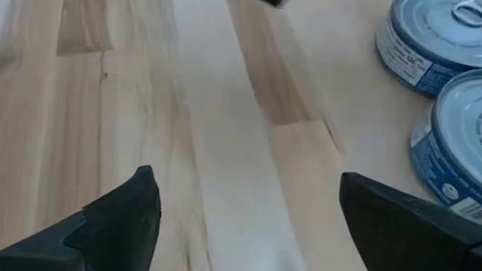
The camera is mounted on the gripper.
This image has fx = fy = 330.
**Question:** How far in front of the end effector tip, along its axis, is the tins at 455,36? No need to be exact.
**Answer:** 11 cm.

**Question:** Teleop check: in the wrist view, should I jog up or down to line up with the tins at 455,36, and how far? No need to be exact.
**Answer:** Up: 4 cm.

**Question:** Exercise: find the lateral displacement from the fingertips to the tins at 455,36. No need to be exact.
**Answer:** Right: 13 cm.

